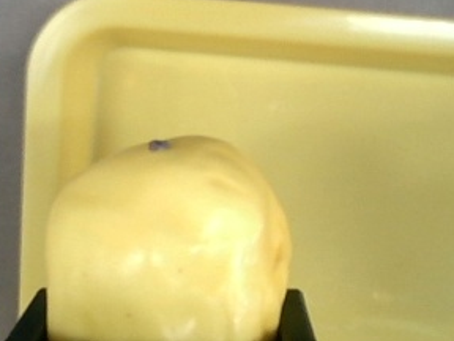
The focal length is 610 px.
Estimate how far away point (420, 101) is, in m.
0.28
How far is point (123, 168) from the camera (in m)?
0.14
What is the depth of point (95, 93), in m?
0.29
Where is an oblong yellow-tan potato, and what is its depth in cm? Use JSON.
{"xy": [164, 273], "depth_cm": 12.2}
